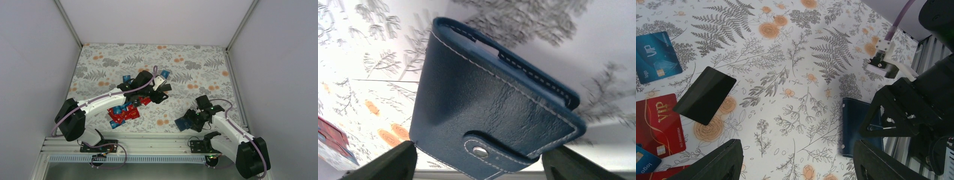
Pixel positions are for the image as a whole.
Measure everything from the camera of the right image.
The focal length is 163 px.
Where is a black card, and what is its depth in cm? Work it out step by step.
Location: (705, 95)
Edges: (689, 118), (720, 71)
Apparent size = √((720 − 689)² + (118 − 71)²) = 56 px
True size ≈ 8.4 cm
Distance = focal length × true size / apparent size = 163 × 8.4 / 56 = 24.4 cm
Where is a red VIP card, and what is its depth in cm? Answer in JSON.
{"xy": [658, 121], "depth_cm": 21.8}
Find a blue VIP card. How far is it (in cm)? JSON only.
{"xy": [656, 56], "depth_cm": 25.1}
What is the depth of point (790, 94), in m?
0.290
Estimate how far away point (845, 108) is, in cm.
30.1
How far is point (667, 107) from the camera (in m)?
0.228
